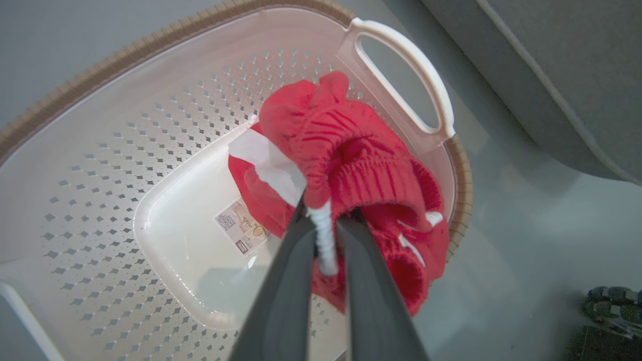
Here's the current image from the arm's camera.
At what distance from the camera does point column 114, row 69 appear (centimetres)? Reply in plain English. It's roughly 14.4 centimetres from the lens.
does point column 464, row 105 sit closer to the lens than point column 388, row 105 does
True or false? false
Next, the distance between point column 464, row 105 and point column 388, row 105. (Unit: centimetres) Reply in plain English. My estimate is 22.0 centimetres.
